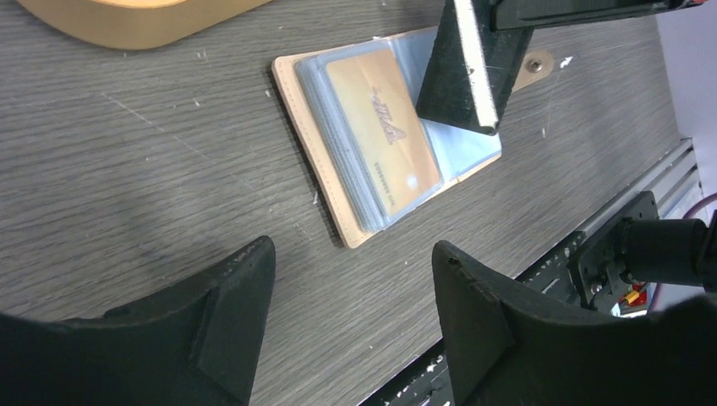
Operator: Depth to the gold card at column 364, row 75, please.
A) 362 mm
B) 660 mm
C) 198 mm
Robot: C
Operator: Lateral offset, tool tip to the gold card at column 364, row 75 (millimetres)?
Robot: 6 mm right.
